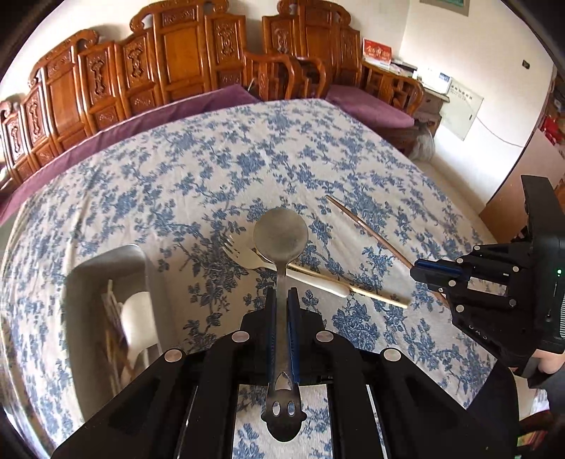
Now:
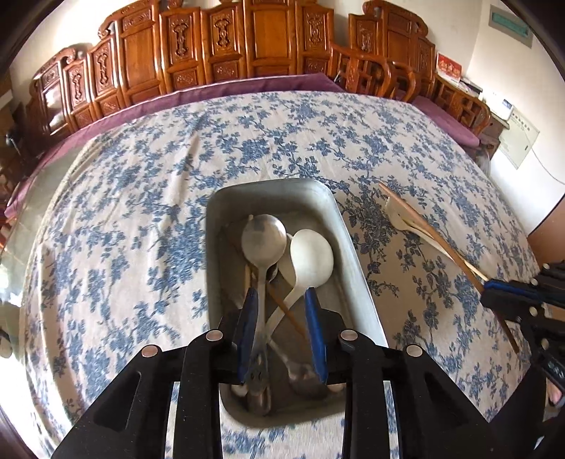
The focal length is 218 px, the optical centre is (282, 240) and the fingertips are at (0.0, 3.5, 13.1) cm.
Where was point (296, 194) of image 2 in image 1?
[126, 258]
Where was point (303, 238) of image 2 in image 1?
[130, 306]
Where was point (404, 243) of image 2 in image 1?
[256, 284]
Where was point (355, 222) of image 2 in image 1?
[199, 270]
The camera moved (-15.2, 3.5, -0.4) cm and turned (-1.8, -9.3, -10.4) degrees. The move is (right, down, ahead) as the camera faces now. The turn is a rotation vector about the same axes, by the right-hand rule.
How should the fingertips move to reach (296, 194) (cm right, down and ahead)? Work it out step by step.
In image 1: (126, 258)
Lens distortion: too large to triangulate
Estimated depth ≈ 22.8 cm
Right of the camera = (x - centre x) · depth / focal length = (296 - 282) · 22.8 / 218 = 1.5 cm
Down from the camera = (y - centre y) · depth / focal length = (194 - 240) · 22.8 / 218 = -4.8 cm
From the fingertips = (right, down, depth) - fingertips = (1.5, -4.8, 22.8) - (0.0, 3.5, 13.1) = (1.5, -8.3, 9.7) cm
Would the fingertips close on that exact spot? no
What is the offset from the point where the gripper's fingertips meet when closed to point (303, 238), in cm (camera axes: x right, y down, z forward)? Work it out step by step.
In image 1: (130, 306)
Lens distortion: too large to triangulate
Estimated depth ≈ 20.2 cm
Right of the camera = (x - centre x) · depth / focal length = (303 - 282) · 20.2 / 218 = 1.9 cm
Down from the camera = (y - centre y) · depth / focal length = (238 - 240) · 20.2 / 218 = -0.2 cm
From the fingertips = (right, down, depth) - fingertips = (1.9, -0.2, 20.2) - (0.0, 3.5, 13.1) = (1.9, -3.7, 7.1) cm
Would the fingertips close on that exact spot? no
